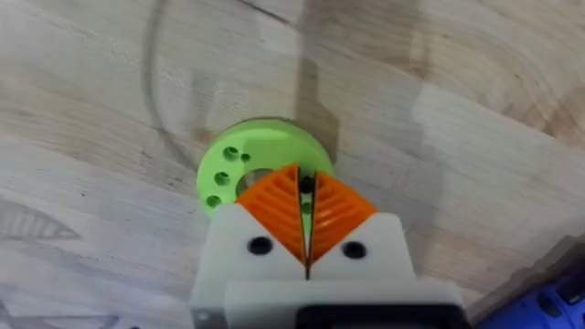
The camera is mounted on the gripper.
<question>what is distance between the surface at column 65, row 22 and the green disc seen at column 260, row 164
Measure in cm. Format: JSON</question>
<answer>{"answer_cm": 13.4}</answer>
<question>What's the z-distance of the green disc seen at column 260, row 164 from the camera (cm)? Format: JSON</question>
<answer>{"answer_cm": 20.2}</answer>
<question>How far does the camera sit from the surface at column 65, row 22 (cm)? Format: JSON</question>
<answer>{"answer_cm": 18.4}</answer>
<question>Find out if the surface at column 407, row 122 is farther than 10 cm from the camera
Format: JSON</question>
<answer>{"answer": true}</answer>
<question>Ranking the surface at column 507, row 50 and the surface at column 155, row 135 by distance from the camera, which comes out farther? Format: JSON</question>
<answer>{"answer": "surface at column 155, row 135"}</answer>
